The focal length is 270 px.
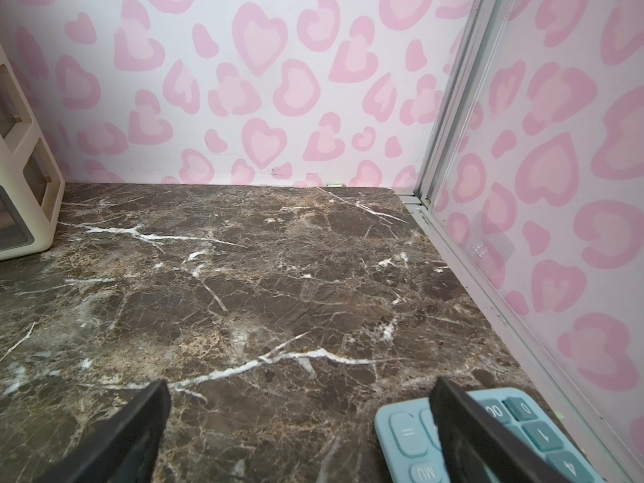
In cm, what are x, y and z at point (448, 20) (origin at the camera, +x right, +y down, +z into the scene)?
(18.0, -29.7, 40.8)

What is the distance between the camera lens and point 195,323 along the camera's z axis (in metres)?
0.233

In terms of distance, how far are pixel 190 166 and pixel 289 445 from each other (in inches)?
16.46

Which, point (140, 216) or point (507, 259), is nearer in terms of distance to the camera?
point (140, 216)

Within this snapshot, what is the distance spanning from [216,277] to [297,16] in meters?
0.348

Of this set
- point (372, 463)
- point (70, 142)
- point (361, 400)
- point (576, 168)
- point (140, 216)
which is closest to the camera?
point (372, 463)

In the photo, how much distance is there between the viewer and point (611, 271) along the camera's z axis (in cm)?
27.8

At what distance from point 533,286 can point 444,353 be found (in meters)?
0.182

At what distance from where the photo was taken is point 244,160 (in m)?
0.457

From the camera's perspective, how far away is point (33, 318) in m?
0.213

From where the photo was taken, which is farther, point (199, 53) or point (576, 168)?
point (199, 53)

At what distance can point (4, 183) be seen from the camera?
221 millimetres

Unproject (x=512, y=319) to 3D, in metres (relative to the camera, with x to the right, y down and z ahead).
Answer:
(0.226, 0.087, 0.346)

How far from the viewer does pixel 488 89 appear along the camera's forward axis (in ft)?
1.371

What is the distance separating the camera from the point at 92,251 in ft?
0.924

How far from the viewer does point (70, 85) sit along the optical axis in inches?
14.01

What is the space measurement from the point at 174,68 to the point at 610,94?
503mm

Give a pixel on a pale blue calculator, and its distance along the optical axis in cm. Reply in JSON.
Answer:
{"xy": [409, 430], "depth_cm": 18.0}
